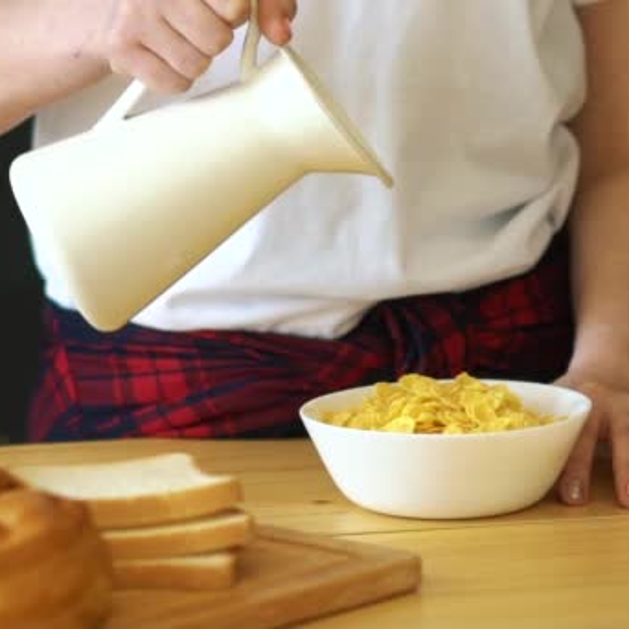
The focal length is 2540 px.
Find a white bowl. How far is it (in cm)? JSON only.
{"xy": [447, 457], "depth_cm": 139.7}
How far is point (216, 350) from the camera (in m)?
1.762
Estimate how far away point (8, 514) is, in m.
1.143
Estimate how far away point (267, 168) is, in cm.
136.7
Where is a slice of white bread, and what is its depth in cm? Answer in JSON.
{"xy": [138, 490], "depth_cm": 129.3}
